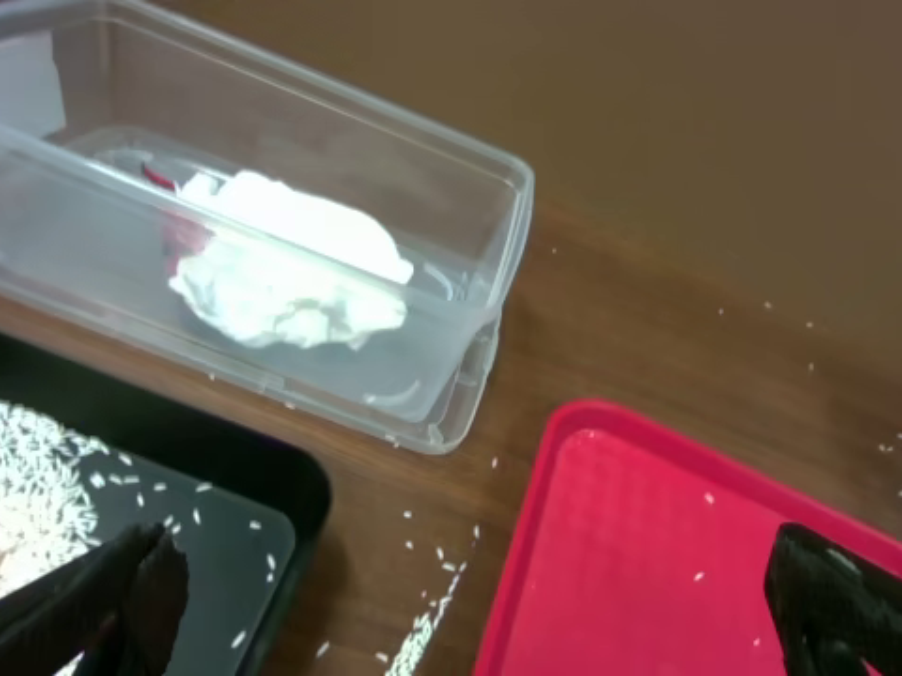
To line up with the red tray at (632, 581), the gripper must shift right.
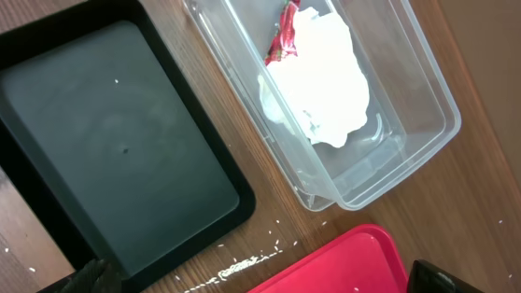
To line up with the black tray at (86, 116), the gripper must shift left.
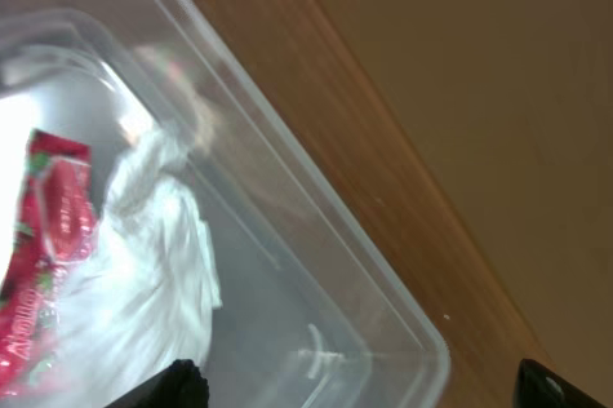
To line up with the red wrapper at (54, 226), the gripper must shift left.
